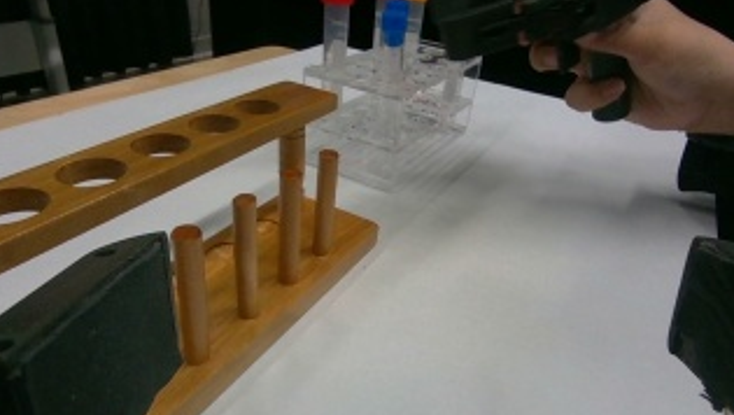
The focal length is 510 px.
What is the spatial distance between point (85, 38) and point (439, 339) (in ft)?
8.11

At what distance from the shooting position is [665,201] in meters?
0.39

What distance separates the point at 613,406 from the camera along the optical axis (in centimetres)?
21.3

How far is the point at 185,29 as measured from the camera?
2638mm

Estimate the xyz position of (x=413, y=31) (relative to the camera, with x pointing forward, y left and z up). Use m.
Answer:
(0.449, -0.041, 0.153)

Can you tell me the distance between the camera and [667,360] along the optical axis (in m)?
0.24

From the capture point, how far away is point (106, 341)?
0.225 feet

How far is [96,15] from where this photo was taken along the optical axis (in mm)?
2229

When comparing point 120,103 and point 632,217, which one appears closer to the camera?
point 632,217

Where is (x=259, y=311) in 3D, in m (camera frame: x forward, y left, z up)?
(0.223, 0.047, -0.046)

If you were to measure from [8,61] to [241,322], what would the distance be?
181.9 cm

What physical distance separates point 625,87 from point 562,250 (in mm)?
121

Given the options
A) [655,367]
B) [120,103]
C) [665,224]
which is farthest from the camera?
[120,103]

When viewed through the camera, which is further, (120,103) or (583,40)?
(120,103)

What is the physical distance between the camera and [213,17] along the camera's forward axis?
154.7 cm

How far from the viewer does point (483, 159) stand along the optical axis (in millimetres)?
430

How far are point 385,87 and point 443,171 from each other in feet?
0.30

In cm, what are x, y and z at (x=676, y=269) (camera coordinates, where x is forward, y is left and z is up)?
(31.1, -19.5, -3.9)

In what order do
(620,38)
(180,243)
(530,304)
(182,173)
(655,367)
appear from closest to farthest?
(180,243) → (182,173) → (655,367) → (530,304) → (620,38)

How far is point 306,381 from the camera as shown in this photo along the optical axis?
212 mm

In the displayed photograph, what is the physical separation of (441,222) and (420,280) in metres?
0.07

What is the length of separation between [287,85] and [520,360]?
18.5 cm

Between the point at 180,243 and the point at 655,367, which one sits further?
the point at 655,367
